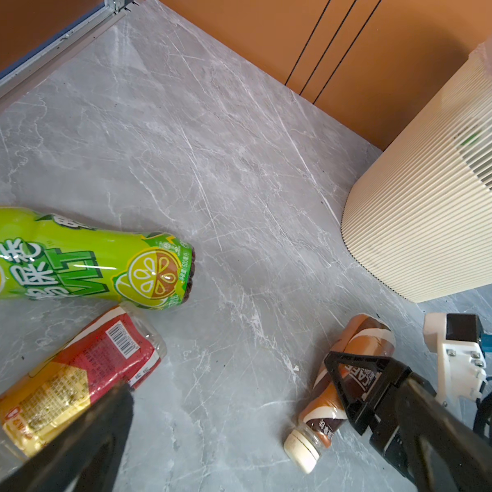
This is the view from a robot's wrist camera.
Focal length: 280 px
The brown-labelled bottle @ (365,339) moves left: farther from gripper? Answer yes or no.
no
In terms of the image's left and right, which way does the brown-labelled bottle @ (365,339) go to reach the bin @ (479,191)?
right
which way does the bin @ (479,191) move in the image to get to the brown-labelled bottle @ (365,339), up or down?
down
